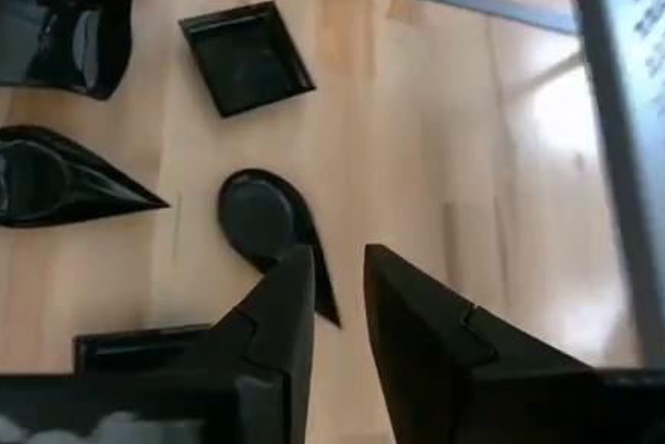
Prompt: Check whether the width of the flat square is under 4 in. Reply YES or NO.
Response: YES

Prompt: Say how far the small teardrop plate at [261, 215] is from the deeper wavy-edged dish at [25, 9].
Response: ~6.3 in

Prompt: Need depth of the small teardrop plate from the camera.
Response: Around 10.5 in.

